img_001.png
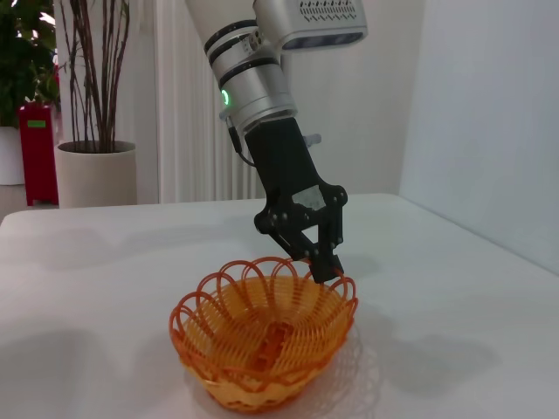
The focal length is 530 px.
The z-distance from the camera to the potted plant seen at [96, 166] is 203 cm.
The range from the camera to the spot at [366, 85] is 119 cm.
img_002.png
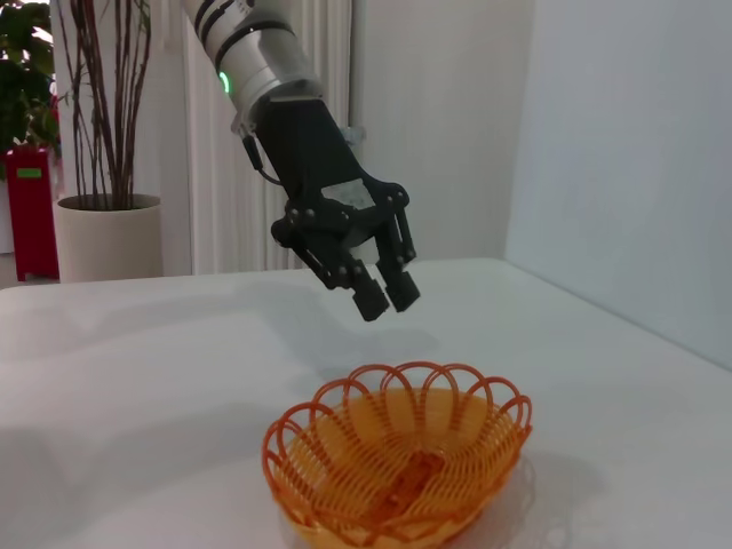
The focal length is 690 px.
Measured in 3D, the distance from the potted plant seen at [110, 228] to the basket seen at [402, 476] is 183 cm.
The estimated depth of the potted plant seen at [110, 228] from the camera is 202 cm.
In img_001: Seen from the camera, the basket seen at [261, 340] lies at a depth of 40 cm.
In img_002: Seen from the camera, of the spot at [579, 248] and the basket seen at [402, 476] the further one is the spot at [579, 248].
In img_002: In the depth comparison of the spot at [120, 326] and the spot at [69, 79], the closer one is the spot at [120, 326].
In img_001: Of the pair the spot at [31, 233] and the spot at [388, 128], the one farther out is the spot at [388, 128].
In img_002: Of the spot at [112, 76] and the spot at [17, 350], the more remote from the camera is the spot at [112, 76].
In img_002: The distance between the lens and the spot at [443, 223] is 130 cm.
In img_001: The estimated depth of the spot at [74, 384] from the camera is 36 cm.
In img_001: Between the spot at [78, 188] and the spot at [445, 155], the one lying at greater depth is the spot at [78, 188].
